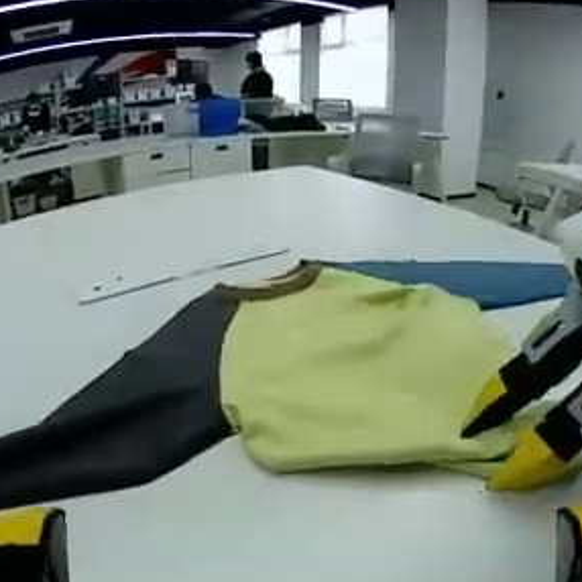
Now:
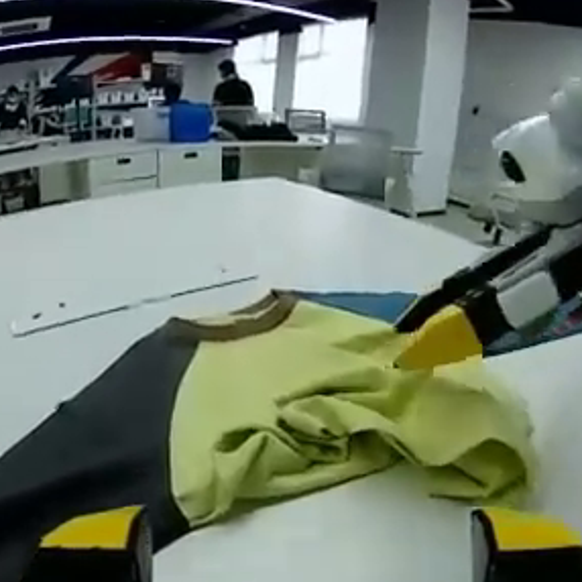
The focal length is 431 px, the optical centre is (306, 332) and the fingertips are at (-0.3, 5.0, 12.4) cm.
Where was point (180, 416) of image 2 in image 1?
[227, 358]
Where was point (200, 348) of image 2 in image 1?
[241, 306]
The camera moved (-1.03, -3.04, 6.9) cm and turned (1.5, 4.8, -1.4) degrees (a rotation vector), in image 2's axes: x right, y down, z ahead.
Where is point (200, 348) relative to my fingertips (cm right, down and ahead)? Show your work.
Match in image 1: (241, 306)
Lens distortion: small
Corrected for the turn = (241, 306) rotated by (-1.5, -4.8, 1.4) degrees = (204, 315)
Shift in y = 315 - 348 = -33 px
Pixels from centre = 315 - 332 = -17 px
Depth = (focal length * move down - pixels from centre * move ahead) / shift = (431 * (-3.04) - (-17) * 6.9) / (-33) = (-1310.24 - (-117.3)) / (-33) = -1192.94 / (-33) = 36.1 cm
Right of the camera ≈ -9.1 cm
Down from the camera ≈ 1.4 cm
From the fingertips = (right, down, depth) - fingertips = (-9.1, 1.4, 36.1) - (-0.3, 5.0, 12.4) = (-8.8, -3.6, 23.7) cm
Between the fingers? no
